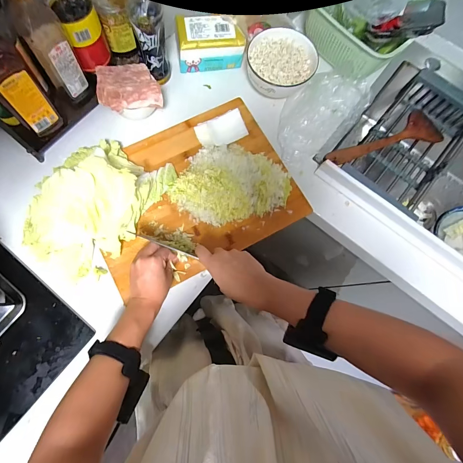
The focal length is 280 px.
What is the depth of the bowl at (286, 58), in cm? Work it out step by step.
Edge pixels: (244, 60), (319, 60)
Actual size ≈ 16.5 cm
Apparent size = 319 - 244 = 75 px
Depth = focal length · actual size / apparent size = 280 · 16.5 / 75 = 61.6 cm
